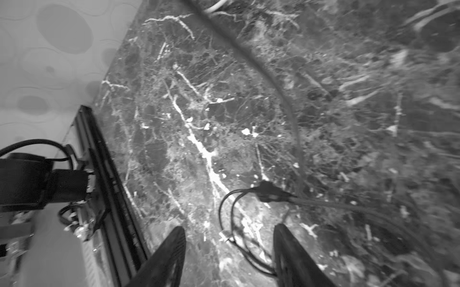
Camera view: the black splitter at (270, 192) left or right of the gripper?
Right.
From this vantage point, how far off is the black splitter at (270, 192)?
167 mm.
